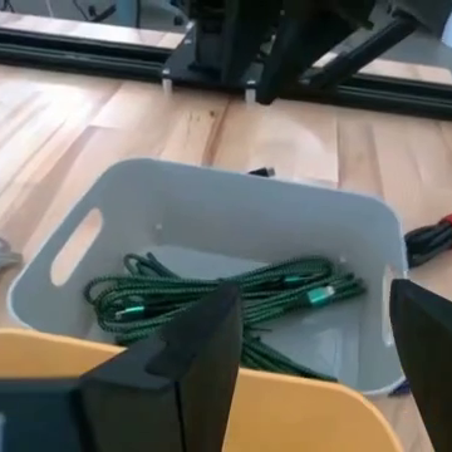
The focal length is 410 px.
Operator: Left or right: where is the grey bin @ (222, 221) relative to the jaws?
Robot: left
Operator: Given the gripper's current pointing direction, how far ahead of the fingertips is the grey bin @ (222, 221)? Give it in centimeters. No need to be exact. Leave out the unit.
Robot: 19
Operator: pointing at the yellow bin @ (298, 414): required horizontal and vertical move
Give it in centimeters. No need to be exact. Leave out the unit. Count right and up as positive.
Robot: [+0, -9]
Operator: Advance the TCP 9 cm along its approach direction: would it remain short of the yellow bin @ (298, 414)? (Y/N)
Robot: N
